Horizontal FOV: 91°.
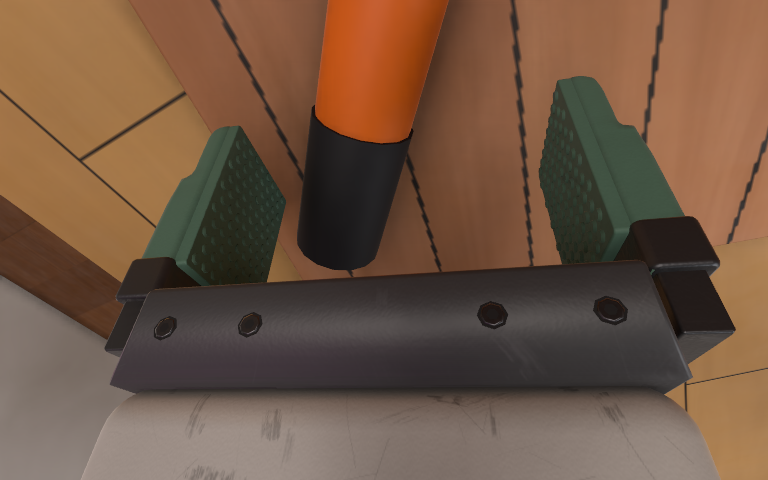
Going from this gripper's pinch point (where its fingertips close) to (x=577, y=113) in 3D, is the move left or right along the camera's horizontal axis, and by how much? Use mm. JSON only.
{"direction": "right", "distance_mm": 44}

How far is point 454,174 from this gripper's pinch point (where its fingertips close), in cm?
5.6

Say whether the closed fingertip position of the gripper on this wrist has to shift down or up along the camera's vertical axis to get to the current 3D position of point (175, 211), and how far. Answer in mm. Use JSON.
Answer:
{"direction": "down", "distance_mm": 22}

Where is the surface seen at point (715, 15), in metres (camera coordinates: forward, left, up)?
(0.134, -0.117, 0.079)

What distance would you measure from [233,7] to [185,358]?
12.4cm

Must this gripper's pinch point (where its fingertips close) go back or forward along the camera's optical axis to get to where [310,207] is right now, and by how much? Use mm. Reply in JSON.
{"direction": "forward", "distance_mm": 21}

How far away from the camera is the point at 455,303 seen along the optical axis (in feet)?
0.212

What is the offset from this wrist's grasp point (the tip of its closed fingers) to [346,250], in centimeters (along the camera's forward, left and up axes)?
(2.9, 2.0, -3.4)

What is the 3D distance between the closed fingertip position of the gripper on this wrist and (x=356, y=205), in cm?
2.7

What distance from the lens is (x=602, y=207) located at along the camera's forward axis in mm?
80

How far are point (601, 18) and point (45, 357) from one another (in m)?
1.832

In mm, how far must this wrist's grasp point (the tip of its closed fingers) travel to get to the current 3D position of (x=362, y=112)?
17

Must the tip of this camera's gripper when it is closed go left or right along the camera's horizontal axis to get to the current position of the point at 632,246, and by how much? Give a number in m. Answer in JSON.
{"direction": "right", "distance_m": 0.044}

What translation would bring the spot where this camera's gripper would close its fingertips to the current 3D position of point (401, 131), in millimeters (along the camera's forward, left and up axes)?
(3, -2, 7)

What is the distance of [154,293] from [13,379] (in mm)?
1717

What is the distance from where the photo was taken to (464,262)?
21.2 cm

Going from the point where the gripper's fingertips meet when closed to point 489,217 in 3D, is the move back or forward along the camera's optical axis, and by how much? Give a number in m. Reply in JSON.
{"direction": "forward", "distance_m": 0.064}

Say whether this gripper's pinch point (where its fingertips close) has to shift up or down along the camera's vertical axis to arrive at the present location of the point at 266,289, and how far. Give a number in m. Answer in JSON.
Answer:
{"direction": "down", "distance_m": 0.040}

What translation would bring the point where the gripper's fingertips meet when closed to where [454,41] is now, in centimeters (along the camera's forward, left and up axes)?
(1.3, -2.2, 4.3)

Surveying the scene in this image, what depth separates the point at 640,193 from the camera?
77 millimetres
